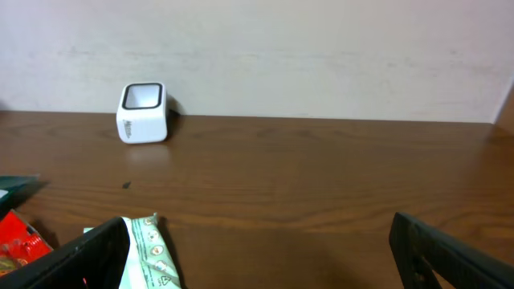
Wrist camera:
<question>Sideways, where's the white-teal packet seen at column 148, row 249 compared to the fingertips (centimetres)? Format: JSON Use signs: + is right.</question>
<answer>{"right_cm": -10.7}</answer>
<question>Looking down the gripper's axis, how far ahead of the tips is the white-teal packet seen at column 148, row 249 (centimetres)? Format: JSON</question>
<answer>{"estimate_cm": 12.0}</answer>
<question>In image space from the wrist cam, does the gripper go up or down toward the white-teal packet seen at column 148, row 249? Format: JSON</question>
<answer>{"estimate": "down"}</answer>
